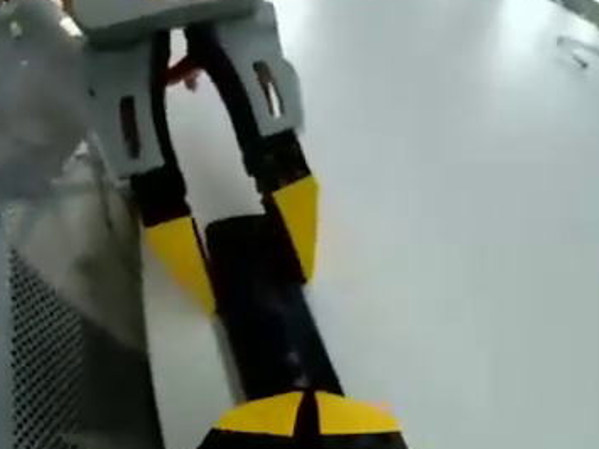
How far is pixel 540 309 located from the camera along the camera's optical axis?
17.1 cm

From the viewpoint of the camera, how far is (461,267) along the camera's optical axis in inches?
7.52

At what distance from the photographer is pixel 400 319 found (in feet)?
0.568

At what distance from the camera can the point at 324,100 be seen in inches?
11.43

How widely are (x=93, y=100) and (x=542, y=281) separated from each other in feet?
0.856

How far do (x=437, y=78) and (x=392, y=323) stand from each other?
268mm

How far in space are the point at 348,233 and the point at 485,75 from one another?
28.4cm

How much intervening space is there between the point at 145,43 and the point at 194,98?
172 millimetres

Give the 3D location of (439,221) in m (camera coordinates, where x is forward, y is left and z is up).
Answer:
(0.211, -0.088, 0.001)

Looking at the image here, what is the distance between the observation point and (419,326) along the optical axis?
0.170 m

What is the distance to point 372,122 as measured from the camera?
0.893 feet

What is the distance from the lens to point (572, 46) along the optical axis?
1.542 ft

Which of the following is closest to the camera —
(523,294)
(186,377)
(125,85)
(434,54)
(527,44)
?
(125,85)

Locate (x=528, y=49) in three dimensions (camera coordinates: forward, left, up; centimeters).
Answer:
(41.2, -34.9, 26.5)

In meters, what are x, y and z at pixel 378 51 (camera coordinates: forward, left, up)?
(0.356, -0.088, 0.192)

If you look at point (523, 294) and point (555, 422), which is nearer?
point (555, 422)

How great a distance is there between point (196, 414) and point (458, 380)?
0.412 ft

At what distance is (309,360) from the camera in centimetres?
14.2

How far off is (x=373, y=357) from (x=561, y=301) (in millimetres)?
127

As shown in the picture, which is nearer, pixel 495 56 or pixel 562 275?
pixel 562 275

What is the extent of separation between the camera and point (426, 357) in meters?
0.160

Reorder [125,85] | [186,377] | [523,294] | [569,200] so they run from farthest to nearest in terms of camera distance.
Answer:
[569,200] > [523,294] > [186,377] > [125,85]
